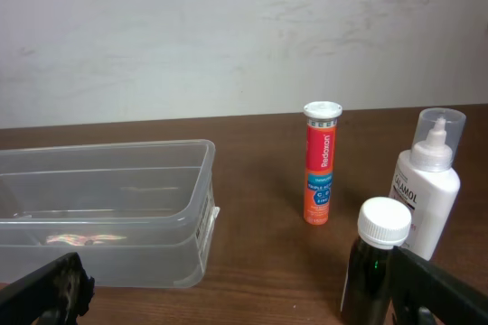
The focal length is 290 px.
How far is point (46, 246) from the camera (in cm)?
25.9
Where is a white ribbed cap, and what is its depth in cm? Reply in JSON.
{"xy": [384, 221], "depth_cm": 18.3}
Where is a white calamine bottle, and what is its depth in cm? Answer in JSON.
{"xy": [427, 180], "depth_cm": 23.5}
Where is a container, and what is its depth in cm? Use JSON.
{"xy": [322, 112], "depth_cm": 26.5}
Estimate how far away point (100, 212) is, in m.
0.39
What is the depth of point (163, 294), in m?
0.28
